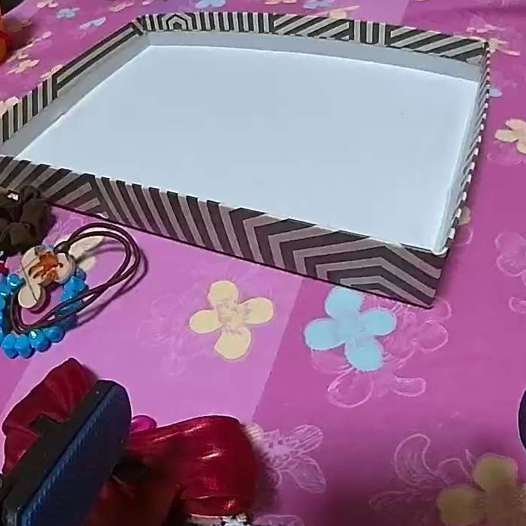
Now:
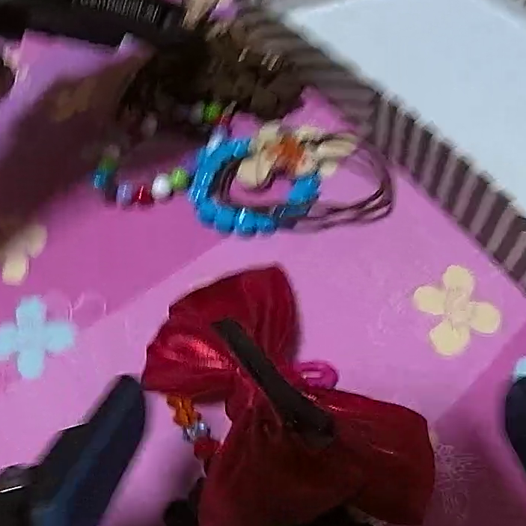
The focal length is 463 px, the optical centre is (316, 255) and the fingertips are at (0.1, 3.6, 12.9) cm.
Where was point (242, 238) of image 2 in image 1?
[42, 351]
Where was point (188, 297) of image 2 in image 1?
[10, 416]
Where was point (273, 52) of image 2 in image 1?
[17, 186]
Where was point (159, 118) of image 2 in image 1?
out of view
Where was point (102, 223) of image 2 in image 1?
out of view
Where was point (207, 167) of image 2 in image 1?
out of view
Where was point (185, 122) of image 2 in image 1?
out of view
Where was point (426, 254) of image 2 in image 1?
[189, 286]
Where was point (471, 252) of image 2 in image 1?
[225, 264]
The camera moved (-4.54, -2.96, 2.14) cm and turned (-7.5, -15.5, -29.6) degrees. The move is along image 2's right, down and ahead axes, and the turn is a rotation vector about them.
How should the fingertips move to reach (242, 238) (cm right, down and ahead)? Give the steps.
In image 1: (42, 351)
Lens distortion: too large to triangulate
Estimated depth ≈ 20.3 cm
Right of the camera = (x - centre x) × depth / focal length = (242 - 316) × 20.3 / 463 = -3.2 cm
Down from the camera = (y - centre y) × depth / focal length = (238 - 255) × 20.3 / 463 = -0.7 cm
From the fingertips = (right, down, depth) - fingertips = (-3.2, -0.7, 20.3) - (0.1, 3.6, 12.9) = (-3.3, -4.3, 7.4) cm
If I closed now, would that point be between the fingertips? no
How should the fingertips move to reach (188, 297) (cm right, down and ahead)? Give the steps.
In image 1: (10, 416)
Lens distortion: significant, but it mostly cancels in the depth
Without the rotation = (10, 416) rotated by (7.5, 15.5, 29.6) degrees = (147, 220)
Shift in y = 220 - 297 = -77 px
Pixels from centre = 220 - 255 = -35 px
Depth = (focal length × move down - pixels from centre × move ahead) / shift = (463 × (-2.96) - (-35) × 2.14) / (-77) = (-1370.48 - (-74.9)) / (-77) = -1295.58 / (-77) = 16.8 cm
Right of the camera = (x - centre x) × depth / focal length = (188 - 316) × 16.8 / 463 = -4.6 cm
Down from the camera = (y - centre y) × depth / focal length = (297 - 255) × 16.8 / 463 = 1.5 cm
From the fingertips = (right, down, depth) - fingertips = (-4.6, 1.5, 16.8) - (0.1, 3.6, 12.9) = (-4.7, -2.1, 3.9) cm
If I closed now, would that point be between the fingertips? no
